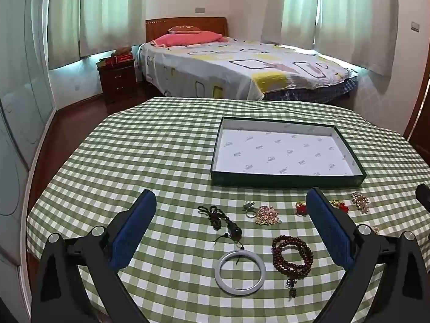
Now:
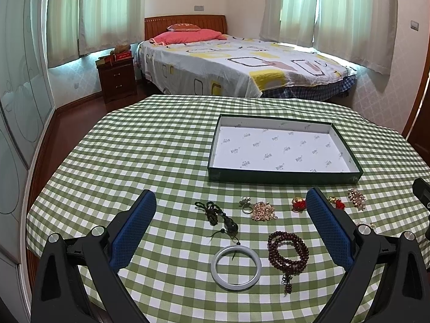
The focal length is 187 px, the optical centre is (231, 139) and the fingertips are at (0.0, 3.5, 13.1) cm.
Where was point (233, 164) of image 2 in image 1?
[236, 168]
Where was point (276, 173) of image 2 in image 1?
[279, 176]
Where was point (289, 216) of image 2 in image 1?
[293, 220]
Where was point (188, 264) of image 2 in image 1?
[192, 269]
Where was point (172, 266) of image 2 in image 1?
[175, 271]
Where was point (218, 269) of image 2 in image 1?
[222, 274]
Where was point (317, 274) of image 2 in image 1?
[321, 278]
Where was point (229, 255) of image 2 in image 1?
[233, 260]
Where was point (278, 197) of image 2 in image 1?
[282, 201]
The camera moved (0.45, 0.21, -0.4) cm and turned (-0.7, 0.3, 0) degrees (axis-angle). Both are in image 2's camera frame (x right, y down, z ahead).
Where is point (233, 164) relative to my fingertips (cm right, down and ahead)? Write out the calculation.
Same point in image 1: (236, 168)
Lens distortion: small
Without the rotation = (236, 168) rotated by (0.7, -0.3, 0) degrees = (235, 166)
Shift in x = 235 - 233 = 2 px, too small to triangulate
Estimated depth: about 38.9 cm
Right of the camera: about 0.3 cm
Down from the camera: about 5.4 cm
Offset = (right, down, depth) - fingertips = (0.3, 5.4, 38.9) - (0.0, 3.5, 13.1) = (0.3, 1.9, 25.8) cm
If I closed now, would that point be between the fingertips? no
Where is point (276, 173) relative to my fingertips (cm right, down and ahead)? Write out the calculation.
Same point in image 1: (279, 176)
Lens distortion: small
Without the rotation = (279, 176) rotated by (0.7, -0.3, 0) degrees = (278, 174)
Shift in x = 278 - 276 = 2 px, too small to triangulate
Estimated depth: about 32.8 cm
Right of the camera: about 8.1 cm
Down from the camera: about 6.1 cm
Offset = (right, down, depth) - fingertips = (8.1, 6.1, 32.8) - (0.0, 3.5, 13.1) = (8.1, 2.6, 19.7) cm
If I closed now, would that point be between the fingertips? no
